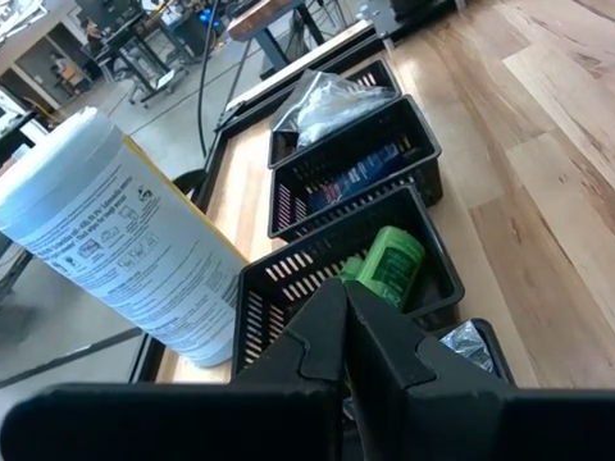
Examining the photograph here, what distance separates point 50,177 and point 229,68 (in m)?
4.529

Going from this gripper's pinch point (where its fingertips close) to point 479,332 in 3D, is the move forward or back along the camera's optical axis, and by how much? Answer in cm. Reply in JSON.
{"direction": "forward", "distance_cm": 8.5}

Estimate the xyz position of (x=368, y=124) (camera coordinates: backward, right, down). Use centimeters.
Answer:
(-40.3, 5.9, -10.2)

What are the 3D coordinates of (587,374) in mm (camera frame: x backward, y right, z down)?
(-209, 142, 73)

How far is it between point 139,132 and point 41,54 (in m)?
1.392

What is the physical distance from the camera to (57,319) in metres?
2.841

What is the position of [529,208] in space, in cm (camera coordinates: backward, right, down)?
(-29.6, 15.9, -1.6)

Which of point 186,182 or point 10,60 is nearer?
point 186,182

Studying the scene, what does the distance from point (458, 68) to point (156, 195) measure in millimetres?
368

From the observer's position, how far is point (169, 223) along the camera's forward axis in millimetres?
302

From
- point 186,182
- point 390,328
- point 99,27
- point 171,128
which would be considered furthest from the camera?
point 99,27

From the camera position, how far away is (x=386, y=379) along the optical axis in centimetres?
6.6

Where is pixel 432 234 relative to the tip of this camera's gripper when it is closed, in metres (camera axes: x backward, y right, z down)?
(-0.148, 0.068, -0.017)

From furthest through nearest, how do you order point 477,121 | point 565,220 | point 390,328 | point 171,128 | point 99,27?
1. point 99,27
2. point 171,128
3. point 477,121
4. point 565,220
5. point 390,328

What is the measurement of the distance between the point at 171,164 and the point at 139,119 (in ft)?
7.229

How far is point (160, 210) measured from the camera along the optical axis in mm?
297

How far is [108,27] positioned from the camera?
15.831 feet

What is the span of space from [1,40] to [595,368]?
5764 millimetres

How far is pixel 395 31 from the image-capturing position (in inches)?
23.81

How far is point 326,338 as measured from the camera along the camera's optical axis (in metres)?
0.071

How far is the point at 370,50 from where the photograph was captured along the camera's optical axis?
2.094 feet

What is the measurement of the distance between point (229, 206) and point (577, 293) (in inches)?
16.45

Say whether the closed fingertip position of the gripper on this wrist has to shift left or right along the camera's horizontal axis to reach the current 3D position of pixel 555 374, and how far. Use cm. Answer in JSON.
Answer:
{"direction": "right", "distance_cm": 12.1}

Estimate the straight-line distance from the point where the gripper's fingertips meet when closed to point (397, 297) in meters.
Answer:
0.182

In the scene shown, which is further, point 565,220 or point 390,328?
point 565,220

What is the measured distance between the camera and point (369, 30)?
682 millimetres
